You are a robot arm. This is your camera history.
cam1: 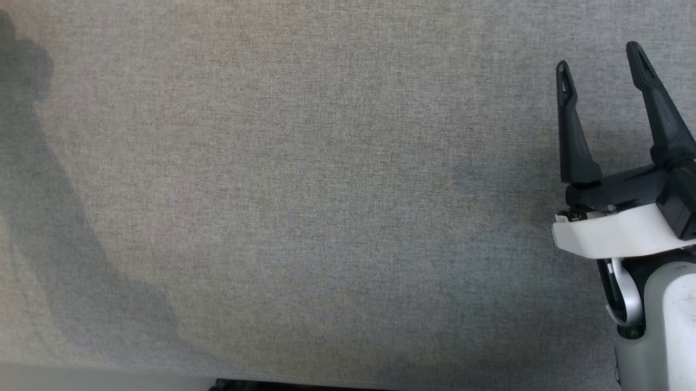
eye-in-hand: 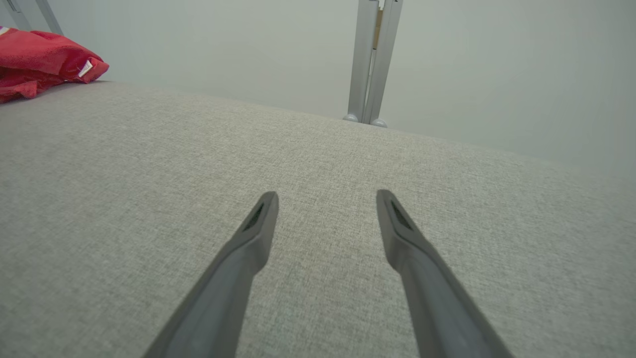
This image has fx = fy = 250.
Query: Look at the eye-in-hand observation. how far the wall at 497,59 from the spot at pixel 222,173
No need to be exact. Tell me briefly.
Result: Around 51 centimetres, point to point.
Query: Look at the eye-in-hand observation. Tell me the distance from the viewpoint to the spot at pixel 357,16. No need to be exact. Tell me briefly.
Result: Maybe 47 centimetres.
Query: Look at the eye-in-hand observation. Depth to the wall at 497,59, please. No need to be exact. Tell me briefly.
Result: The depth is 43 centimetres.
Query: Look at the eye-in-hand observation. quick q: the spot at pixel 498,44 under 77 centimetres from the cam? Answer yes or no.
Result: Yes
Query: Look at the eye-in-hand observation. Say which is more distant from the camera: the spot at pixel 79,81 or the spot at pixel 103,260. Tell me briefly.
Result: Farther: the spot at pixel 79,81
